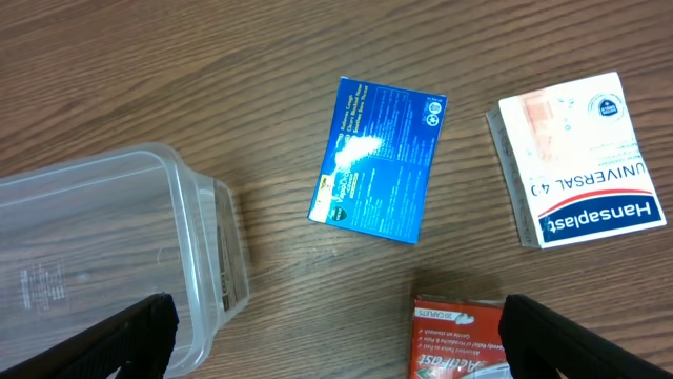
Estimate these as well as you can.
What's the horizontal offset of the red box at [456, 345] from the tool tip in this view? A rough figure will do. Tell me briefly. About 8 cm to the right, I think.
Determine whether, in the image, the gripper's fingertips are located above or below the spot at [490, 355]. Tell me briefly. In the image, the gripper's fingertips are above the spot at [490, 355].
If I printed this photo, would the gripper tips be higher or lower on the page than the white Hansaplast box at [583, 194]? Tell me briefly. In the photo, the gripper tips appear lower than the white Hansaplast box at [583, 194].
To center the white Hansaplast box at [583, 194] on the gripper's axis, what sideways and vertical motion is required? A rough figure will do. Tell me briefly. Shift 17 cm to the right and 3 cm down.
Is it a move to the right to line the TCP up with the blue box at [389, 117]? Yes.
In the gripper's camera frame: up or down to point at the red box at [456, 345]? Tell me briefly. That's a move down.
